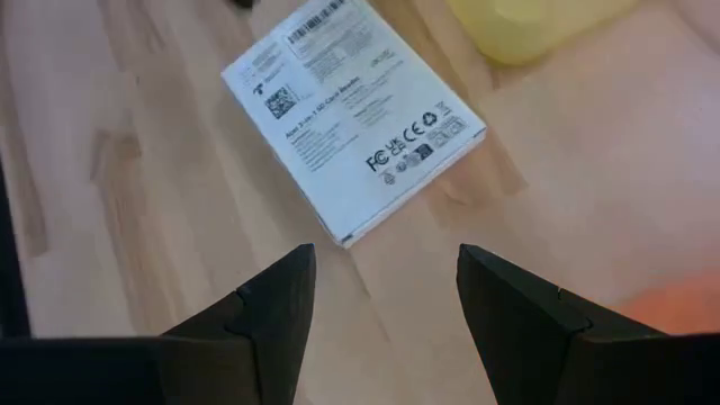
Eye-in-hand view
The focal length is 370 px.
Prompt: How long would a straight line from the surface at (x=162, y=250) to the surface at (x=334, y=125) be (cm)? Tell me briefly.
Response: roughly 11.5 centimeters

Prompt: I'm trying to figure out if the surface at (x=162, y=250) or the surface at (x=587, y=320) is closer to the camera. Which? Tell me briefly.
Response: Looks like the surface at (x=587, y=320).

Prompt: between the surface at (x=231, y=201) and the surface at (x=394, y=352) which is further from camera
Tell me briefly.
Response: It would be the surface at (x=231, y=201).

